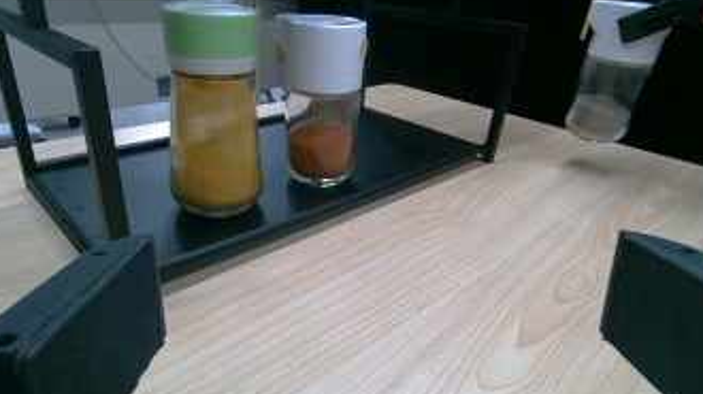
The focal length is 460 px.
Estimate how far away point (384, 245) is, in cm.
36.7
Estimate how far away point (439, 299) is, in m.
0.311
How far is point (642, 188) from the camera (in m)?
0.502
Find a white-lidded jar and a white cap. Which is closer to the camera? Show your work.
White-lidded jar: pixel (618, 62), depth ≈ 47.2 cm
White cap: pixel (320, 41), depth ≈ 36.7 cm
Depths: 36.7 < 47.2
Closer to the camera: white cap
